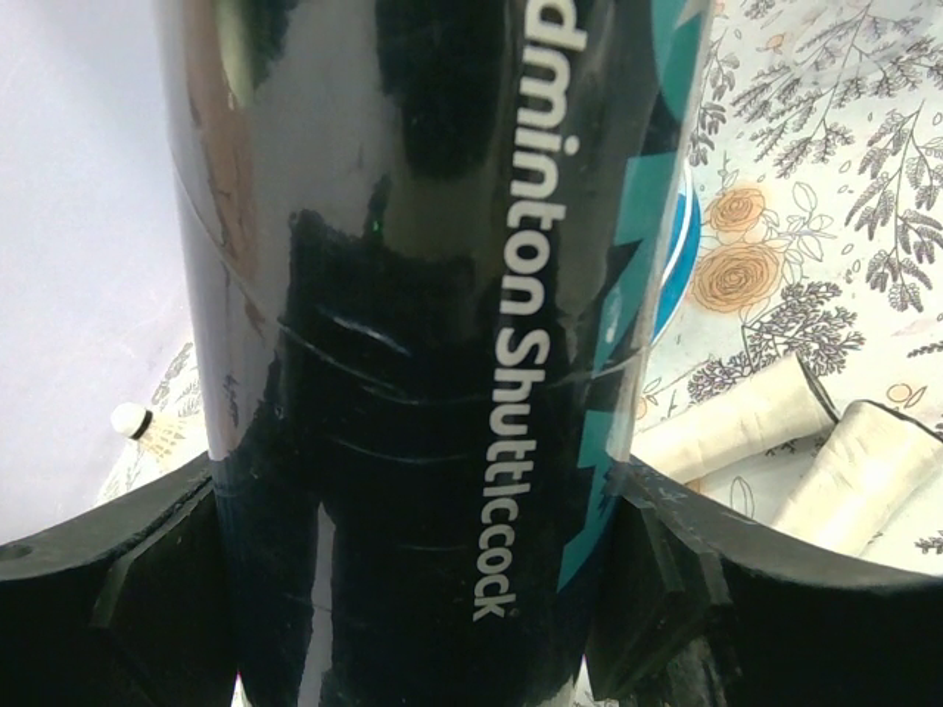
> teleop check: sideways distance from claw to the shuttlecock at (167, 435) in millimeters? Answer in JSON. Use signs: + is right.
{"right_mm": -212}
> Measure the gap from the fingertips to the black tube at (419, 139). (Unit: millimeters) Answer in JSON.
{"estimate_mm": 102}
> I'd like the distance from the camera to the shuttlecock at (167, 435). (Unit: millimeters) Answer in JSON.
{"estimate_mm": 506}
